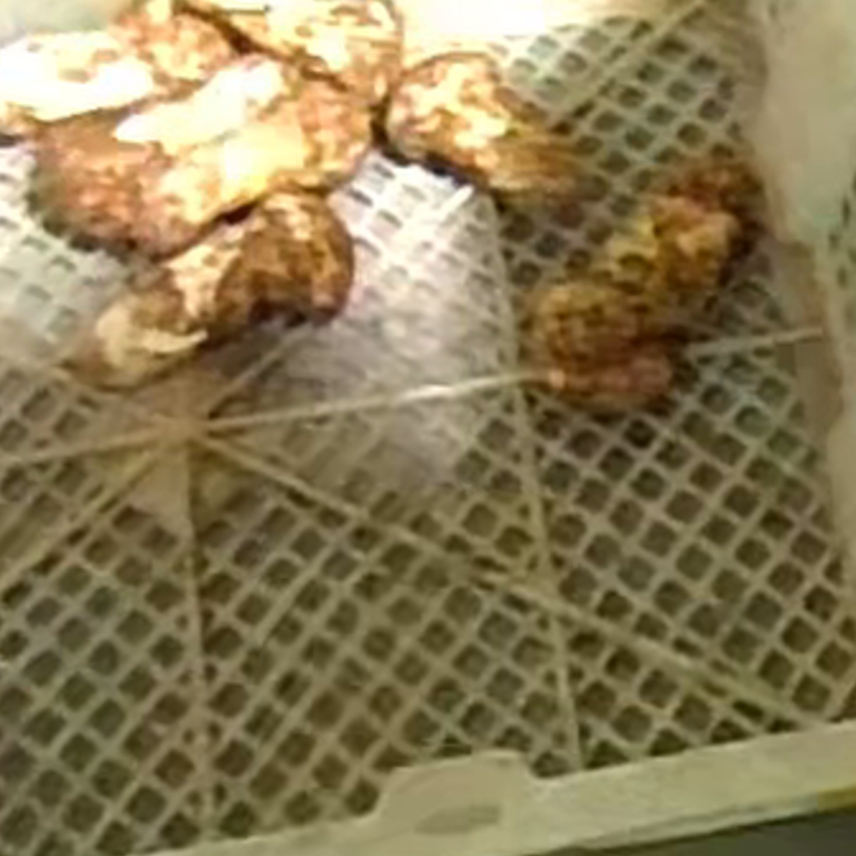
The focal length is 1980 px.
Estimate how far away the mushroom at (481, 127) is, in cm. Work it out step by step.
Edges: (387, 96), (581, 176)
Real size ≈ 6.9 cm
Size in pixels = √((581 - 387)² + (176 - 96)²) = 210 px
Depth = focal length · real size / size in pixels = 1980 · 6.9 / 210 = 65.1 cm
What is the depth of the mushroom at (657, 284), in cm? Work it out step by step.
Edges: (536, 388), (763, 200)
Real size ≈ 9.3 cm
Size in pixels = √((763 - 536)² + (388 - 200)²) = 295 px
Depth = focal length · real size / size in pixels = 1980 · 9.3 / 295 = 62.4 cm
